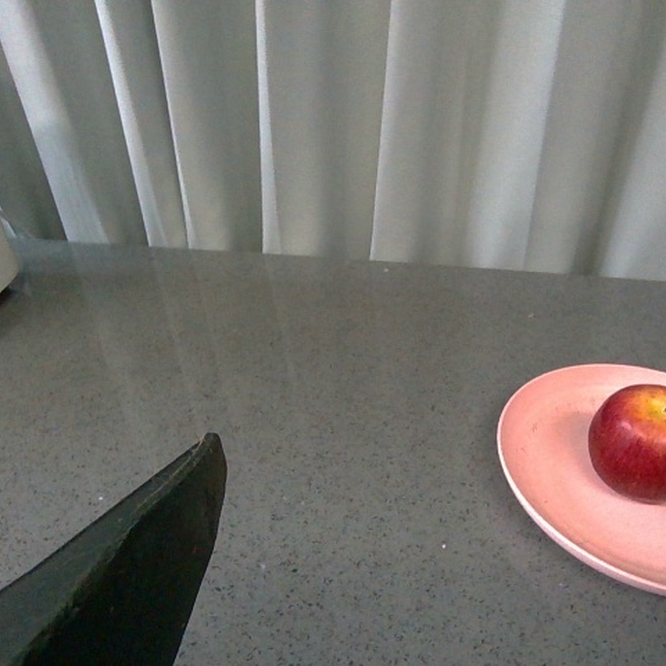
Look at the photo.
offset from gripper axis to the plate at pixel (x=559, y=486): right: 4.5 inches and down: 8.9 inches
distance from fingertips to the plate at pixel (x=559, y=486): 13.3 inches
